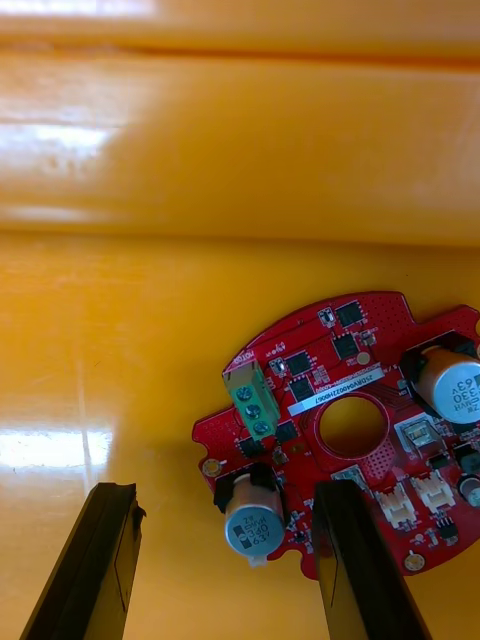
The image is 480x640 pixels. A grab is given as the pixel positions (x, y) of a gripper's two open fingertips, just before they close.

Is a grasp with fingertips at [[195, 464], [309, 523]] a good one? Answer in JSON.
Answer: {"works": true}

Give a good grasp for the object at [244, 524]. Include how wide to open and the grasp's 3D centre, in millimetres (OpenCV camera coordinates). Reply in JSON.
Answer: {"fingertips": [[175, 493], [323, 503]], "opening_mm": 42, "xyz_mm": [5, 54, 112]}

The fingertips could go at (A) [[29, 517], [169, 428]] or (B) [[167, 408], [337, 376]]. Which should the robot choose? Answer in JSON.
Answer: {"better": "B", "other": "misses"}

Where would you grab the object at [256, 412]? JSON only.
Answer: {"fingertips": [[208, 424], [304, 357]]}

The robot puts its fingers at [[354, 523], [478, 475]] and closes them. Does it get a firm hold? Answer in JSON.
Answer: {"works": true}

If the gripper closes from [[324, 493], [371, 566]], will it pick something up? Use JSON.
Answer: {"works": false, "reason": "misses"}

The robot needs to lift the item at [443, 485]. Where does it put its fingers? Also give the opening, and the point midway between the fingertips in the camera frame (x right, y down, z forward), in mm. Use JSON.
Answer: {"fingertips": [[391, 454], [434, 536]], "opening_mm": 29, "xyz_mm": [52, 53, 110]}

